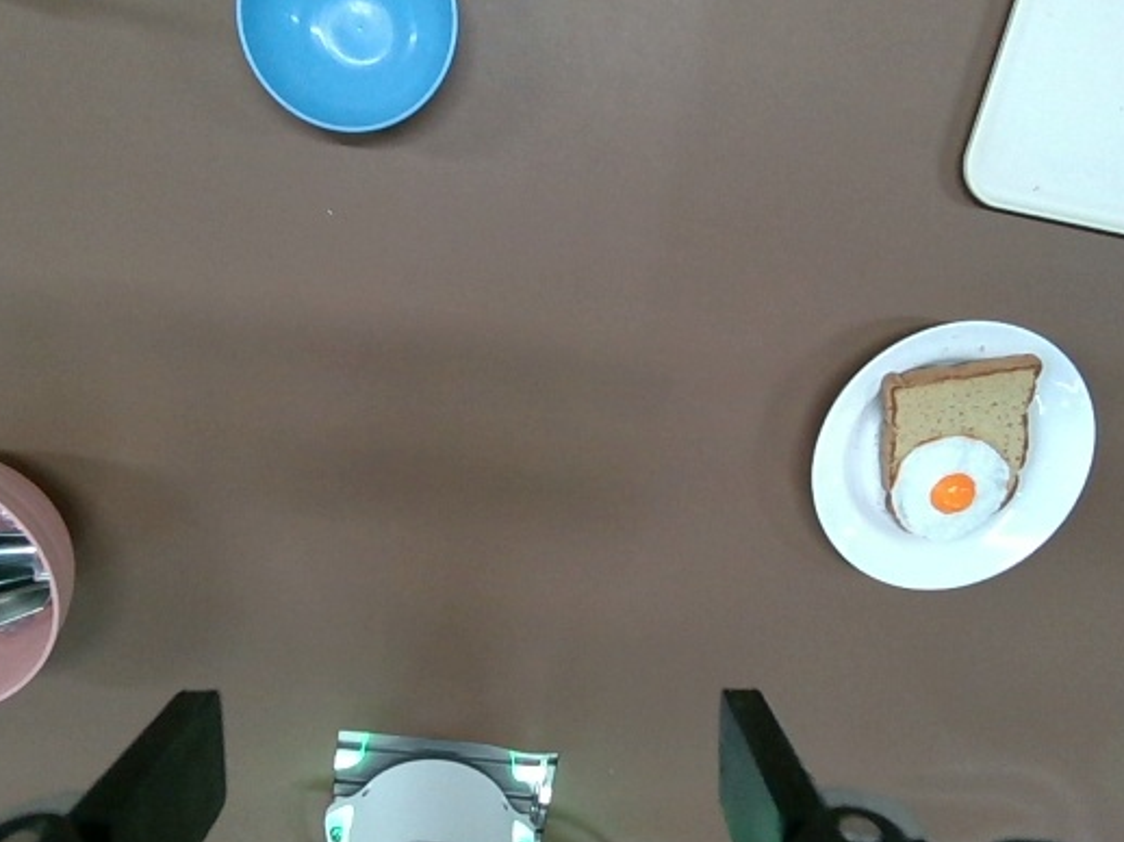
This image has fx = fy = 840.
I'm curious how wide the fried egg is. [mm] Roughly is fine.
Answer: 89 millimetres.
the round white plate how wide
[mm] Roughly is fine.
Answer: 224 millimetres.
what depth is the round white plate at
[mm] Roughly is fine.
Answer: 679 millimetres.
